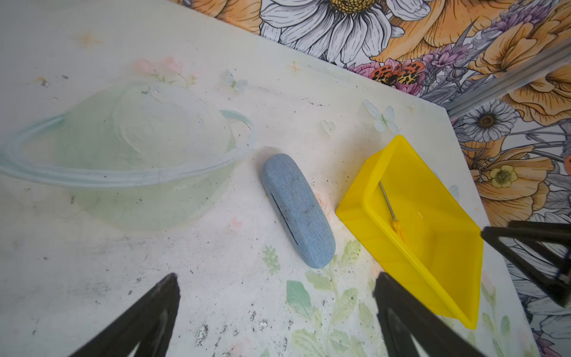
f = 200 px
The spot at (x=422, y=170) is 6.9 centimeters above the table.
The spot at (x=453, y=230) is 4.1 centimeters above the table.
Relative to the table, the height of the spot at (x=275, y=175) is 3.2 centimeters.
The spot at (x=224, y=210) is 0.0 centimeters above the table.
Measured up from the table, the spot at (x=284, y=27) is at 2.5 centimeters.
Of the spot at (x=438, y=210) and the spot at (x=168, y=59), the spot at (x=168, y=59) is lower.
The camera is 27.4 centimeters above the table.
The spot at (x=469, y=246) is 5.9 centimeters above the table.
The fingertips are 17.6 centimeters off the table.
